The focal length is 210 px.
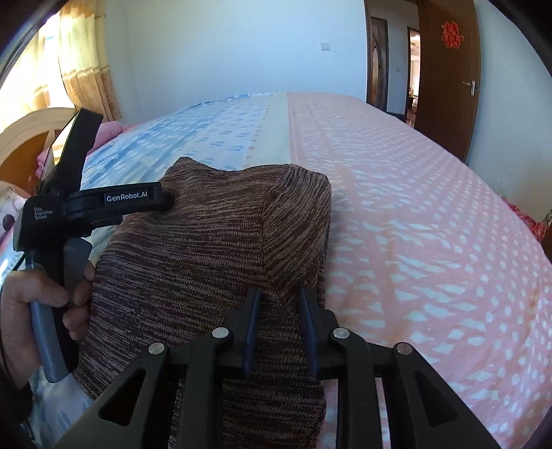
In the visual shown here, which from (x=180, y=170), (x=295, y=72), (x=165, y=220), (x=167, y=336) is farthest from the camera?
(x=295, y=72)

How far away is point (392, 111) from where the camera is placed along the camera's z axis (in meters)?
2.979

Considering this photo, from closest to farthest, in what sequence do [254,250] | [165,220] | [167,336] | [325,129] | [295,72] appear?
[167,336] → [254,250] → [165,220] → [325,129] → [295,72]

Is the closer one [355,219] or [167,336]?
[167,336]

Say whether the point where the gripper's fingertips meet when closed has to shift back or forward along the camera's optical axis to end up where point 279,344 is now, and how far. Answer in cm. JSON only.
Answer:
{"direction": "back", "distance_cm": 3.2}

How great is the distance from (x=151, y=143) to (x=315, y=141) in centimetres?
46.7

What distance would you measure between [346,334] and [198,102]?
2.410 metres

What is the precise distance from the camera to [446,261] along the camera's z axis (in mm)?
135

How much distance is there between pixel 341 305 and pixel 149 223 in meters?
0.170

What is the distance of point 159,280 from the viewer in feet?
0.399

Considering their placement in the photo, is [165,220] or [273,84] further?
[273,84]

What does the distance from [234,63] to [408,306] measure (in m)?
2.299

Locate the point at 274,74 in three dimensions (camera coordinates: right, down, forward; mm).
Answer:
(-40, -1585, 1610)

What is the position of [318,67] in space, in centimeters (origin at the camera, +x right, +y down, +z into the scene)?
(39.1, -165.0, 153.7)

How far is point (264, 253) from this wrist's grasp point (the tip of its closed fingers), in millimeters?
28

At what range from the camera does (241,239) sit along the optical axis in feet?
0.460

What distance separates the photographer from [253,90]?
1733 mm

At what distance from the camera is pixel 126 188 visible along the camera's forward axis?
127mm

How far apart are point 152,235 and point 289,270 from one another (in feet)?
0.381

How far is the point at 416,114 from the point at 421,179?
2687 mm

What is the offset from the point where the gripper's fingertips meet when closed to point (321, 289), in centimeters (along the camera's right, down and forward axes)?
(2.5, -0.5, -0.6)

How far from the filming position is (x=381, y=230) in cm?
17.0

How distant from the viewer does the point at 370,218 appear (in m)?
0.183

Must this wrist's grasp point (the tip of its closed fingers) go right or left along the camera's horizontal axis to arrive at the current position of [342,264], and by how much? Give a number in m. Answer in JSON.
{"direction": "right", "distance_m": 0.045}

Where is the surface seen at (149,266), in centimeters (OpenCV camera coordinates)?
(-9.1, 2.0, 12.9)

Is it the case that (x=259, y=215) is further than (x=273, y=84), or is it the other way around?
(x=273, y=84)

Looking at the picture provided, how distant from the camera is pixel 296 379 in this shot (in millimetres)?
90
